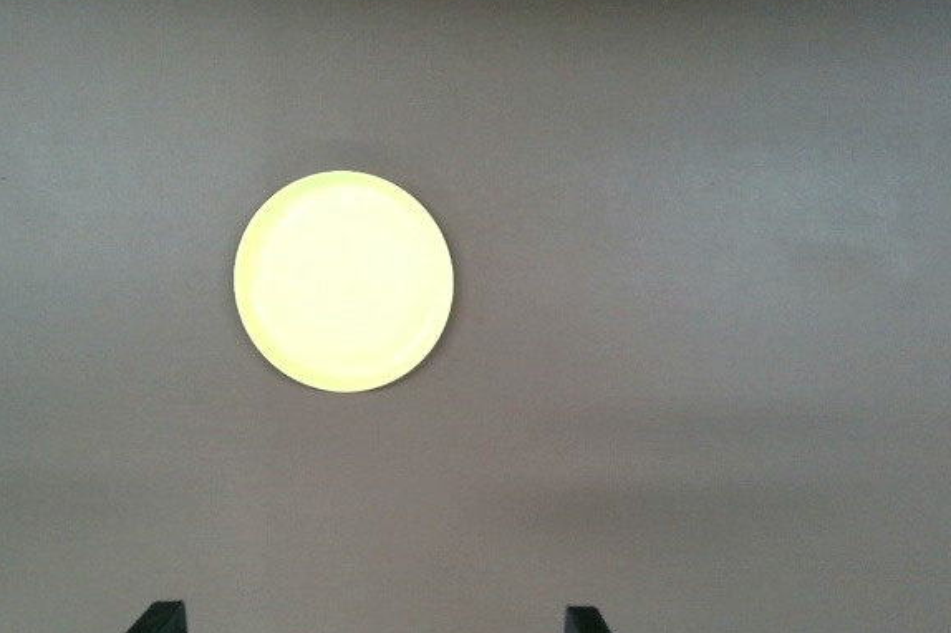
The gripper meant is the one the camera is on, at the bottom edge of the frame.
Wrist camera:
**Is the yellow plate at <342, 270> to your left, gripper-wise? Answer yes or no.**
yes

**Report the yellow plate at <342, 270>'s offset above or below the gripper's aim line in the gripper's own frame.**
up by 115 millimeters

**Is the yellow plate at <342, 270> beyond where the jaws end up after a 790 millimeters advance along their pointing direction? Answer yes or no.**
no

